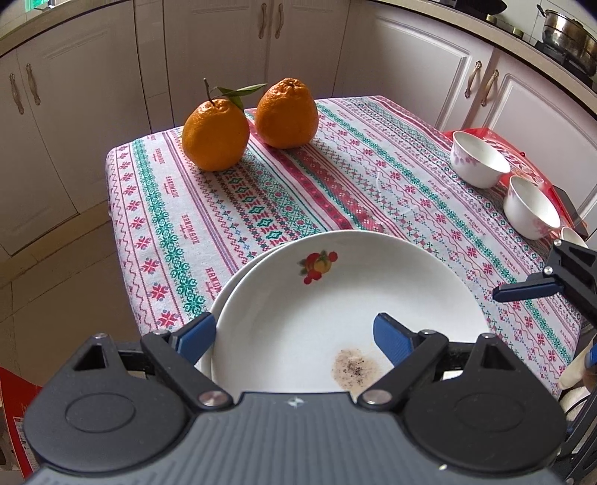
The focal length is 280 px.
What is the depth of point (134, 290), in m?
0.208
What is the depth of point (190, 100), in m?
0.814
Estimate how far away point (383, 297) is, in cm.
17.7
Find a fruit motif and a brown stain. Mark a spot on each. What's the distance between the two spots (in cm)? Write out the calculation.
Fruit motif: pixel (316, 265), depth ≈ 17.5 cm
Brown stain: pixel (355, 371), depth ≈ 15.9 cm
Difference across the image ≈ 7.0 cm
Depth difference = 17.5 − 15.9 = 1.6 cm
Total distance = √(difference across the image² + depth difference²) = √(7.0² + 1.6²) = 7.2 cm
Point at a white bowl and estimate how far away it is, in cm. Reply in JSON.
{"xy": [475, 160], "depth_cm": 31.8}
